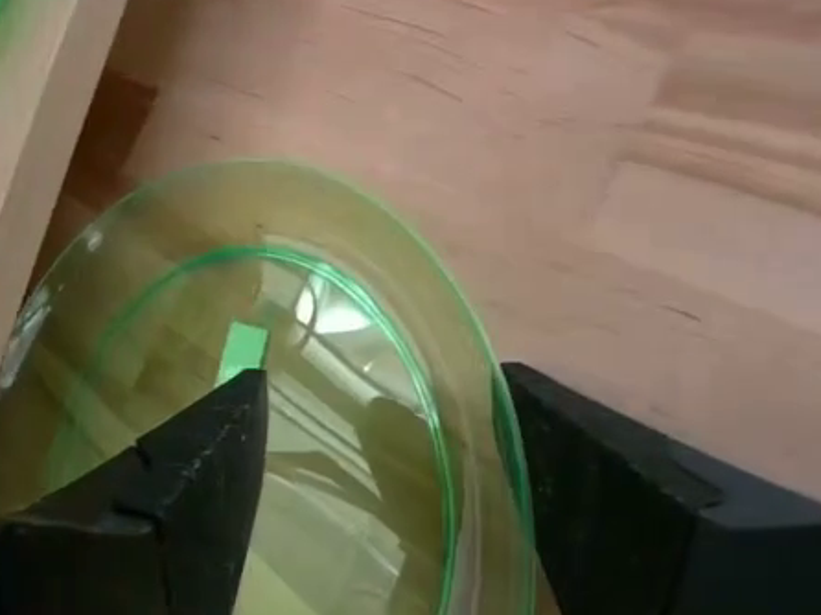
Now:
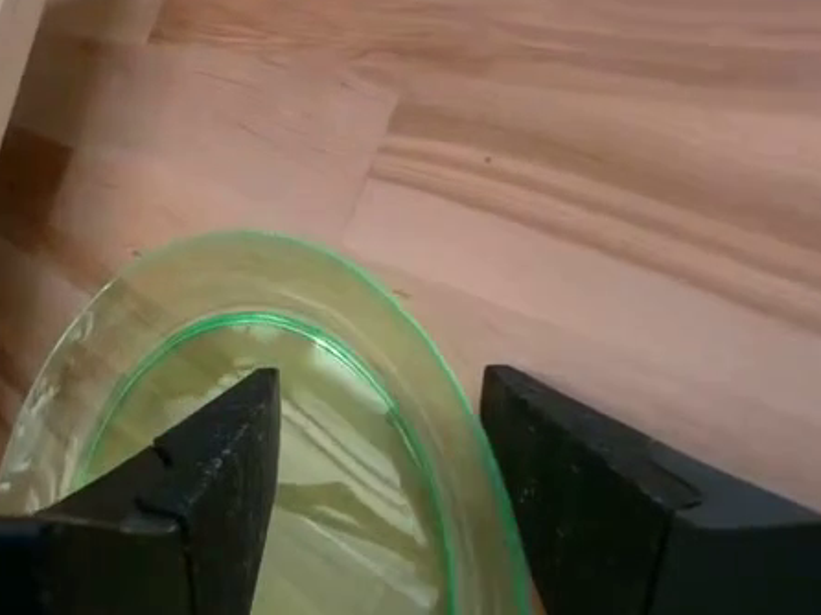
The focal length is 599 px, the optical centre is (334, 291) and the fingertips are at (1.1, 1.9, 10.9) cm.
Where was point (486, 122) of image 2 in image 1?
out of view
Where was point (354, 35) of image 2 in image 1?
out of view
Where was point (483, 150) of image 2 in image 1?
[819, 138]
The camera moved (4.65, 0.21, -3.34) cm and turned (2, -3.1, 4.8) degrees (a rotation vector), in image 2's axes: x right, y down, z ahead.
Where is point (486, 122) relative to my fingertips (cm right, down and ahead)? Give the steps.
In image 1: out of view, so can't triangulate
Depth by eye ≈ 12.1 cm
Right of the camera = (x − centre x) × depth ÷ focal length = (486 − 334) × 12.1 ÷ 599 = 3.1 cm
Down from the camera = (y − centre y) × depth ÷ focal length = (122 − 291) × 12.1 ÷ 599 = -3.4 cm
From the fingertips = (right, down, depth) − fingertips = (3.1, -3.4, 12.1) − (1.1, 1.9, 10.9) = (2.0, -5.3, 1.2) cm
Between the fingers? no
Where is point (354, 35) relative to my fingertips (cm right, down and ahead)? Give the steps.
In image 1: out of view, so can't triangulate
Depth by eye ≈ 14.7 cm
Right of the camera = (x − centre x) × depth ÷ focal length = (354 − 334) × 14.7 ÷ 599 = 0.5 cm
Down from the camera = (y − centre y) × depth ÷ focal length = (35 − 291) × 14.7 ÷ 599 = -6.3 cm
From the fingertips = (right, down, depth) − fingertips = (0.5, -6.3, 14.7) − (1.1, 1.9, 10.9) = (-0.6, -8.2, 3.8) cm
Between the fingers? no
